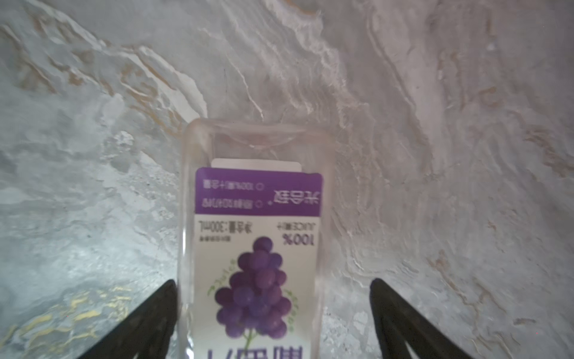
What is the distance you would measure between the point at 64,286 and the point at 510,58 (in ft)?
1.025

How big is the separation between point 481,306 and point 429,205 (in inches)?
3.72

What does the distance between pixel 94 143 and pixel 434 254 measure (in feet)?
0.748

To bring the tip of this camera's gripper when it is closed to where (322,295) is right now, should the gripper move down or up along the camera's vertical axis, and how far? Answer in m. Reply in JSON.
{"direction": "down", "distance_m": 0.026}

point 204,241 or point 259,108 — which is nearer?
point 204,241

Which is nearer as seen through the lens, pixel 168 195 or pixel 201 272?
pixel 201 272

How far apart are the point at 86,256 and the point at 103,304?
0.094 feet

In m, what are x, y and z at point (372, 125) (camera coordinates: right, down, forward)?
(0.064, -0.031, 0.129)

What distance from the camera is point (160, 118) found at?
0.111 m

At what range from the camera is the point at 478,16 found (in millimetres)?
131

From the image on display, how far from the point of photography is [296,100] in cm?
12.0

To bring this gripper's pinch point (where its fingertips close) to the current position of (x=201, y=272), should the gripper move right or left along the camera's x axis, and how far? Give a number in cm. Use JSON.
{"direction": "left", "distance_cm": 2.8}

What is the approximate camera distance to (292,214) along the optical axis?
0.087m

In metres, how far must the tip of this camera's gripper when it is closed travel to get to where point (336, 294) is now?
0.068

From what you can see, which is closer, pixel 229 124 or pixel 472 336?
pixel 229 124

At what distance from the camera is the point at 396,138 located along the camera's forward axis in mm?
132

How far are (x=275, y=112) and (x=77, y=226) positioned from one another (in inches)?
4.97

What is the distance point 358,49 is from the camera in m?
0.122

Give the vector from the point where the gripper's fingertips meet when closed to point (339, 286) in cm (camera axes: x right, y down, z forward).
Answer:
(4.7, 2.1, 4.3)

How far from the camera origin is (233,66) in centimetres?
11.4

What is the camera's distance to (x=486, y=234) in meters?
0.150

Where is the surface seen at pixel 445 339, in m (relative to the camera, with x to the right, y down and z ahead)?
(0.053, 0.047, 0.061)

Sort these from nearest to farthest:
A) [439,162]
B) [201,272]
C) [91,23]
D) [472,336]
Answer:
[201,272] → [91,23] → [439,162] → [472,336]

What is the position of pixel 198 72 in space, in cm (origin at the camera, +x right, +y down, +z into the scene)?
(-4.2, -5.4, 11.1)

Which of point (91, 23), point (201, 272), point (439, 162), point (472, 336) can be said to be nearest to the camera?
point (201, 272)

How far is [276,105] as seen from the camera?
0.119 m

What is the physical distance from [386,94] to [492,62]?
0.262 feet
